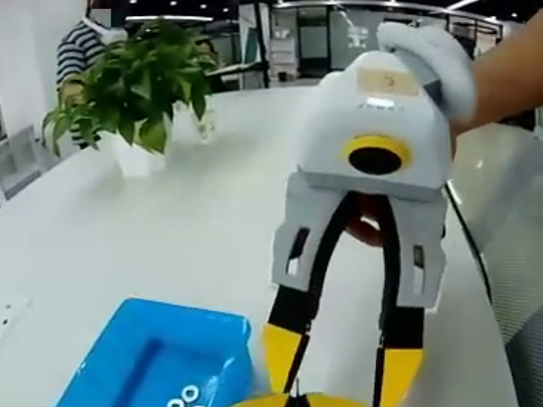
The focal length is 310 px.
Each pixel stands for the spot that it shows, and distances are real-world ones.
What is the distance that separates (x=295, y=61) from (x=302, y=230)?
21.263 feet

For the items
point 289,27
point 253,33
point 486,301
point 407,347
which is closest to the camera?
point 407,347

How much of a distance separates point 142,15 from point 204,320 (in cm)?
557.9

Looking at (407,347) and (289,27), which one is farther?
(289,27)

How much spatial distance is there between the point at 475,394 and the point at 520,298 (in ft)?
0.562

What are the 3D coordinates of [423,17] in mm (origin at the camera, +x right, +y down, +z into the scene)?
(2757, -3723, 4719)

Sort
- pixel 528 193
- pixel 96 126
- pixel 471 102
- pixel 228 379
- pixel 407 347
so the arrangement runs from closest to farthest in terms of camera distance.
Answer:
pixel 471 102, pixel 407 347, pixel 228 379, pixel 528 193, pixel 96 126

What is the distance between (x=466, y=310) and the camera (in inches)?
10.01

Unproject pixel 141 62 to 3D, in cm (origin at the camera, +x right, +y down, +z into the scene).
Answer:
(-24.6, -27.3, 51.6)

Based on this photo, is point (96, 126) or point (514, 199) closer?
point (514, 199)

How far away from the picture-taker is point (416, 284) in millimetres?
148

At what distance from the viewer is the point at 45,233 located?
502mm

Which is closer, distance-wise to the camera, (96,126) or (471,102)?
(471,102)

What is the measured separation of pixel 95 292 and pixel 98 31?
1432 mm

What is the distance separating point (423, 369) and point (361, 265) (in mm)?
144

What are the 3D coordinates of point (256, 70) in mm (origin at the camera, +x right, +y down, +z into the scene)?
(-105, -858, 1883)

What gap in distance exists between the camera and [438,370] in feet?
0.668

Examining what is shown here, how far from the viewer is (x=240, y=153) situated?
0.717 meters

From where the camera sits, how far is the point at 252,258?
14.50 inches

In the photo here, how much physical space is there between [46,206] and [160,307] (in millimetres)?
610

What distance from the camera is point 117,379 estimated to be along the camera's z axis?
21.3 centimetres

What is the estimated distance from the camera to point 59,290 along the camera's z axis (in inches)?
13.63

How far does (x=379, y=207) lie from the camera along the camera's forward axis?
17.1 cm
